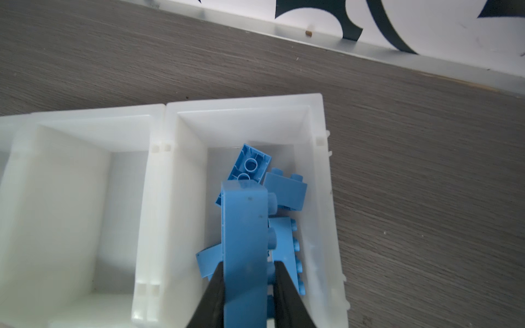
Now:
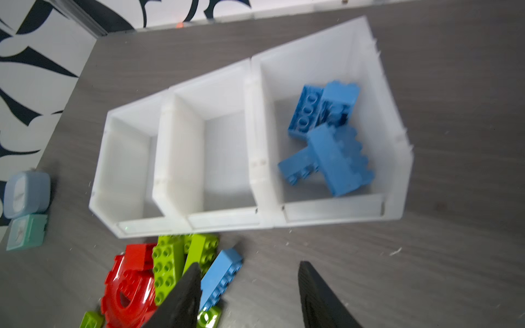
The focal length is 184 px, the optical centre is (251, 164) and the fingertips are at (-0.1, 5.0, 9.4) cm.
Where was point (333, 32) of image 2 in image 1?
[282, 101]
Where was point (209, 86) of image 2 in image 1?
[100, 126]
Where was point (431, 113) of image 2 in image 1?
[373, 206]
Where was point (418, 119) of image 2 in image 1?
[360, 210]
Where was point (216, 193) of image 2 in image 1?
[114, 265]
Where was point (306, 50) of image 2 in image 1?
[245, 114]
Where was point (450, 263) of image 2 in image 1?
out of view
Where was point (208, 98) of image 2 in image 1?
[106, 134]
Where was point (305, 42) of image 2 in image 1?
[244, 104]
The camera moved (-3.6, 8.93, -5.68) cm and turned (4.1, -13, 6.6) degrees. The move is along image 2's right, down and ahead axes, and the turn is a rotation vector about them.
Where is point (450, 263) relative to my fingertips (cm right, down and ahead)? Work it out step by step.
In image 1: out of view, so can't triangulate
Depth by eye ≈ 17.3 cm
Right of the camera ≈ 18.8 cm
Down from the camera ≈ 8.6 cm
Offset = (right, down, depth) - fingertips = (18.8, 8.6, 17.3) - (-0.1, 5.0, 9.4) = (18.9, 3.6, 7.9) cm
Would the fingertips close on that exact spot? no
